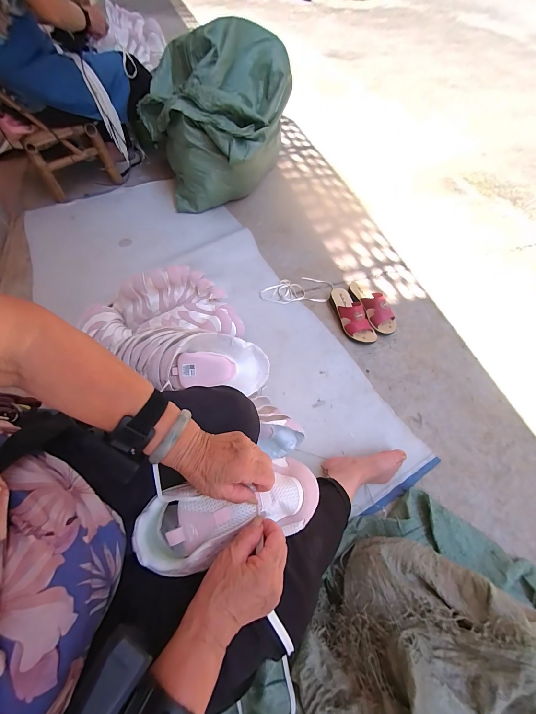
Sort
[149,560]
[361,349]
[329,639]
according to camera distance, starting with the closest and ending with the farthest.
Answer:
[149,560], [329,639], [361,349]

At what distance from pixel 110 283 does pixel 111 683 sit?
1.119 metres

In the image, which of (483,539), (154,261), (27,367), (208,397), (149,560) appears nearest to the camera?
(27,367)

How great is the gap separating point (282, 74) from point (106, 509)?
4.558 ft

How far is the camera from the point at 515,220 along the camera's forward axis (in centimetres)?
124.2

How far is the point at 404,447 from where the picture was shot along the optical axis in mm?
730

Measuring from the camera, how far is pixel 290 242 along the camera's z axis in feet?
3.556

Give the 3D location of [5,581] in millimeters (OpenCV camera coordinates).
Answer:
(-204, 175, 216)

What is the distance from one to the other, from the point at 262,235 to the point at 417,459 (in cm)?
93.7

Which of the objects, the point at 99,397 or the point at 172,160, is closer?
the point at 99,397

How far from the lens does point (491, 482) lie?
0.701 metres

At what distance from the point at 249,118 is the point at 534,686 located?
4.702ft

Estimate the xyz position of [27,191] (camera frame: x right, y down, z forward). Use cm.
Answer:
(-97.6, -66.9, 112.4)

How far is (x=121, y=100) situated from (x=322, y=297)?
109.0 centimetres

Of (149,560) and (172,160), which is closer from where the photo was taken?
(149,560)

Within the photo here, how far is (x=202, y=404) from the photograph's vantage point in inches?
15.53

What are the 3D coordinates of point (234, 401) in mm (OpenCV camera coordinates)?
(-49, 65, 405)

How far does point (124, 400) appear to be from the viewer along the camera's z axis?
0.274m

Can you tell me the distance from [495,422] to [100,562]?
94.4 centimetres

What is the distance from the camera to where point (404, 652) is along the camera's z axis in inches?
15.38

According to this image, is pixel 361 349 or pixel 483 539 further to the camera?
pixel 361 349

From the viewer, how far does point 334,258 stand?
1054 mm

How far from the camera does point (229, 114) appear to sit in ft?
3.075
